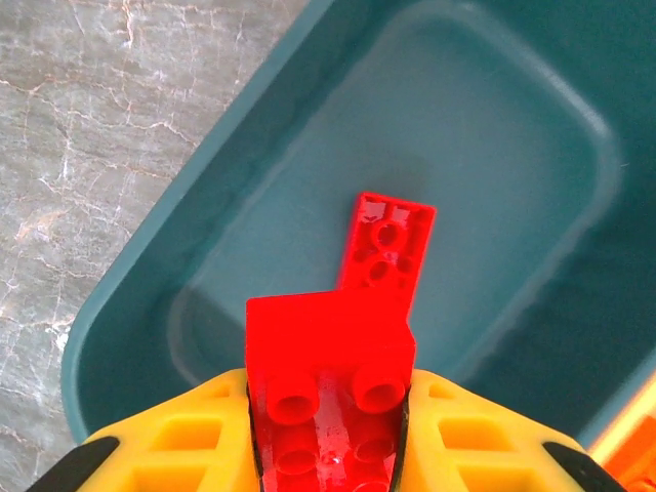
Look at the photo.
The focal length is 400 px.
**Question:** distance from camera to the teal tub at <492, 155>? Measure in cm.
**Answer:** Roughly 18.7 cm

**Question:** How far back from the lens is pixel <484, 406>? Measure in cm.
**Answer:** Roughly 7.2 cm

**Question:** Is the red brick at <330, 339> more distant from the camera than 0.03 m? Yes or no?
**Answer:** Yes

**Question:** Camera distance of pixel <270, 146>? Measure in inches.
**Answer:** Roughly 6.6 in

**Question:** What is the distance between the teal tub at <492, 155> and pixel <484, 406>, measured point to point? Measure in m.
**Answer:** Roughly 0.144 m

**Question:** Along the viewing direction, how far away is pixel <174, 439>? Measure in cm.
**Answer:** Roughly 6.4 cm

